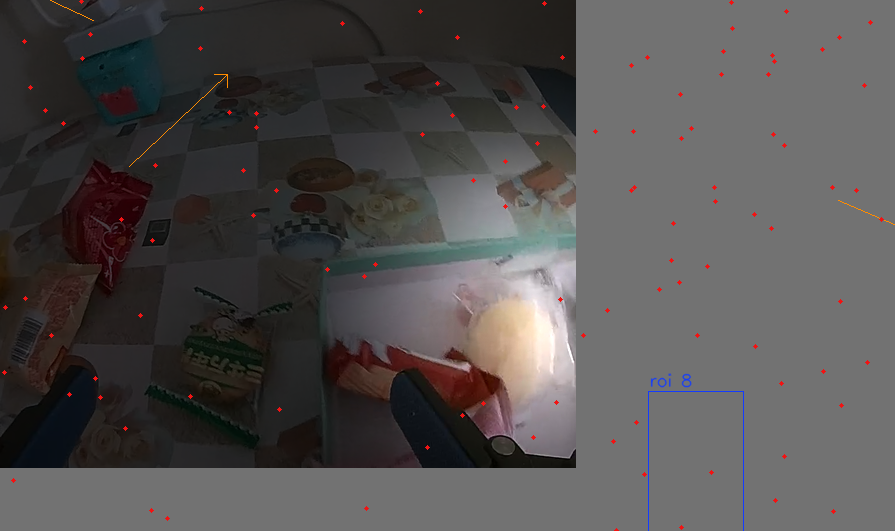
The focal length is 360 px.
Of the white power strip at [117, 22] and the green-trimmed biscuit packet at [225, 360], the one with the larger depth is the white power strip.
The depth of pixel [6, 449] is 4.9 cm.
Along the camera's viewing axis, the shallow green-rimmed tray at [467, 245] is 19.5 cm out.
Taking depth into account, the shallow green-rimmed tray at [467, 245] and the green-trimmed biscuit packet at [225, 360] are 15.4 cm apart.
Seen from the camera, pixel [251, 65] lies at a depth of 40.1 cm.
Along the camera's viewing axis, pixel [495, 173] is 26.6 cm out.
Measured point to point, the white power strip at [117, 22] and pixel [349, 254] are 30.7 cm apart.
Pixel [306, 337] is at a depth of 20.2 cm.
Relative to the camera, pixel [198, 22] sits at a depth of 35.2 cm.
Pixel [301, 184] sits 27.4 cm from the camera.
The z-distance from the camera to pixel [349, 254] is 23.3 cm.
